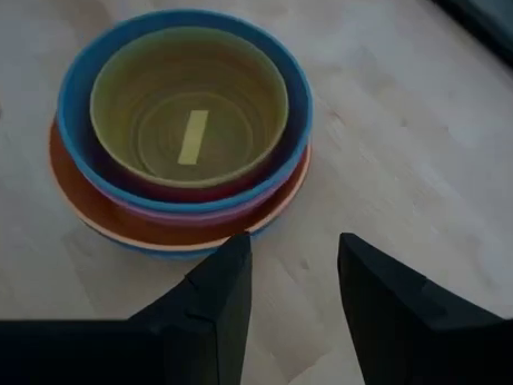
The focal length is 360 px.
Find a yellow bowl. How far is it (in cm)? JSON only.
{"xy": [153, 107], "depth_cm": 26.6}
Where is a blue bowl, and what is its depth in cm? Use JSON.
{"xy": [72, 101], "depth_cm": 22.0}
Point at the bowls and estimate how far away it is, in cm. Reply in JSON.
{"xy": [184, 151], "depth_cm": 26.0}
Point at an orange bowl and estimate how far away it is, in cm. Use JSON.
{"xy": [65, 179], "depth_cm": 21.3}
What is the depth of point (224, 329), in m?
0.068
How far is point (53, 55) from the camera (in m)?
0.351
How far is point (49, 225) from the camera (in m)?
0.275
